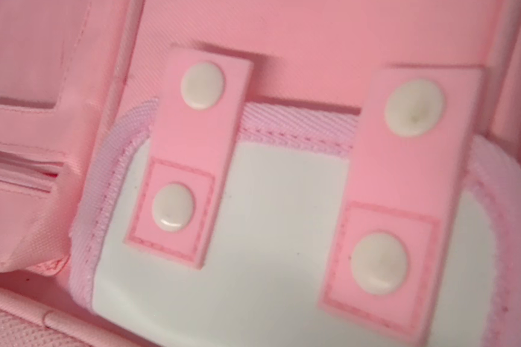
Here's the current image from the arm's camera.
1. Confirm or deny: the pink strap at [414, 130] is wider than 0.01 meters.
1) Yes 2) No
1)
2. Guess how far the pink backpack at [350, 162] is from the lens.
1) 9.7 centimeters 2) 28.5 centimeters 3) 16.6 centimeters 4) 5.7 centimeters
1)
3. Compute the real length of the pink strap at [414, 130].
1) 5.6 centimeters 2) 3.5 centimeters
1)
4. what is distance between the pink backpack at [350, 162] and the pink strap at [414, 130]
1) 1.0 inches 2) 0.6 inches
2)
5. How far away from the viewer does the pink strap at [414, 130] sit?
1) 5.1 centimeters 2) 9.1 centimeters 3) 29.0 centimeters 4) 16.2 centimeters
2)
